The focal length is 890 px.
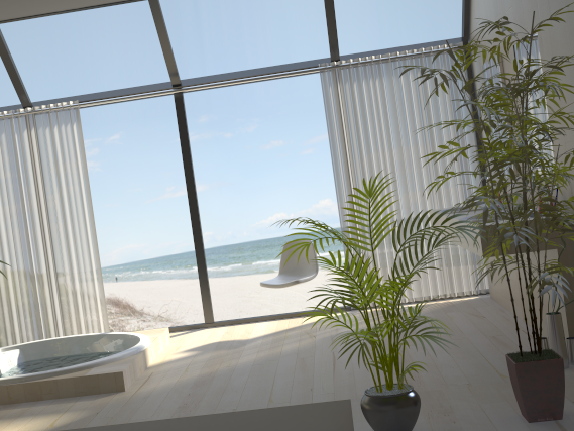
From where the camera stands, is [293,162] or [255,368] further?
[293,162]

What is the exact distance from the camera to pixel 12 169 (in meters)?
7.62

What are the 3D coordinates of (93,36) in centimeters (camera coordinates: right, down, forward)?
(-383, -353, 1739)

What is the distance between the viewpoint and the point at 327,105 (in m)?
7.51

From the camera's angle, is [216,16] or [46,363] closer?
[46,363]

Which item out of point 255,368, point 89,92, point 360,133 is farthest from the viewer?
point 89,92

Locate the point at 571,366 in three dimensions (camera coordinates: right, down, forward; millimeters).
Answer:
(1485, 791, 4808)

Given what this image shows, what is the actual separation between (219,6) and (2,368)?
40.7 ft

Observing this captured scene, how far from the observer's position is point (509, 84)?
3601 mm

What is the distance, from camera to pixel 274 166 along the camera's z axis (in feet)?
58.8

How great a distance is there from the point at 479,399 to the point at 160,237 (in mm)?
13807

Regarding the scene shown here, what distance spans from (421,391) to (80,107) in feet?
14.2

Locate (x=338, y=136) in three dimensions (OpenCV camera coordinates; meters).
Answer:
(0.43, -0.66, 7.54)

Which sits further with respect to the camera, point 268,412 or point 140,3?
point 140,3

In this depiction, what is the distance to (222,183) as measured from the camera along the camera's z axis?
58.8 ft

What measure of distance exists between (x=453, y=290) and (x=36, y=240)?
11.7 feet

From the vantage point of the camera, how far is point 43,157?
7.62m

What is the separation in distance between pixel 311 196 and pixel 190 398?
42.3ft

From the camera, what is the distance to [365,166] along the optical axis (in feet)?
24.6

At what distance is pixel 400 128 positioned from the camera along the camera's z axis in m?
7.50

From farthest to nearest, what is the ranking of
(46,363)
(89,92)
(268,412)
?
(89,92)
(46,363)
(268,412)

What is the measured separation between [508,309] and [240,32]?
1224 cm

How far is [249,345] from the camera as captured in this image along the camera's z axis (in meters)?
6.62
